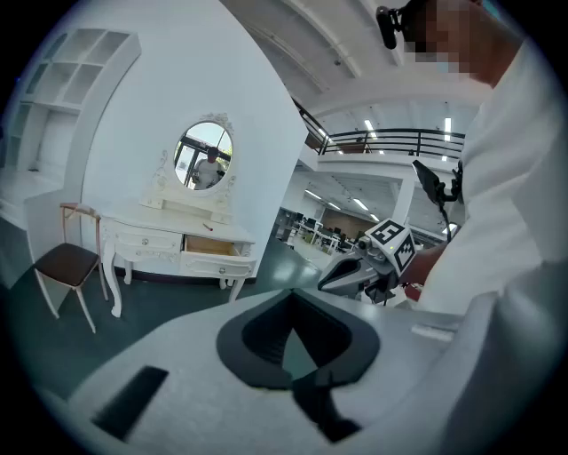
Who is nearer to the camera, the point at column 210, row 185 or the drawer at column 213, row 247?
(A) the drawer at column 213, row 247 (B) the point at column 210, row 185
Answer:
A
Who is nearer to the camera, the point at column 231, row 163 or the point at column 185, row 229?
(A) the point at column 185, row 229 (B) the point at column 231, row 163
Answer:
A
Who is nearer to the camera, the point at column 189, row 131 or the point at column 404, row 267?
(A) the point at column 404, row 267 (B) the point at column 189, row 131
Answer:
A
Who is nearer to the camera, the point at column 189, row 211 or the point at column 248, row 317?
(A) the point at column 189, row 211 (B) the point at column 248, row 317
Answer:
B
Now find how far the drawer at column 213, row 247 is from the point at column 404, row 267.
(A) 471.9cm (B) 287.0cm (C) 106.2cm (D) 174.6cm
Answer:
C
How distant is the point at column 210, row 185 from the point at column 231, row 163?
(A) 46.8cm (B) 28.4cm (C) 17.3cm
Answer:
B
